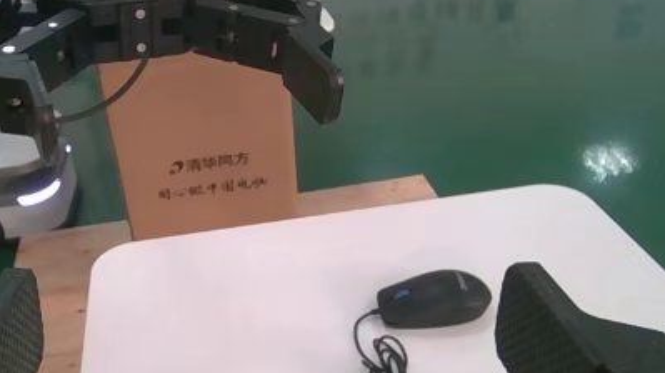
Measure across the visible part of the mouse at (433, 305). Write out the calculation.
Physical span ~ 5.2 cm
Endpoints: (432, 272), (435, 327)
Span in pixels = sqrt((435 - 432)**2 + (327 - 272)**2) = 55 px
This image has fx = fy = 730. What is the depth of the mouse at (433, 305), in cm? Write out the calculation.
Depth = focal length * physical span / span in pixels = 730 * 5.2 / 55 = 69.0 cm
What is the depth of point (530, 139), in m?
2.265
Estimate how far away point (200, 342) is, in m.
0.687
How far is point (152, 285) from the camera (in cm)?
76.1
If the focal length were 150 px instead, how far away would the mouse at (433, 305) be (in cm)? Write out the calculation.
Depth = focal length * physical span / span in pixels = 150 * 5.2 / 55 = 14.2 cm
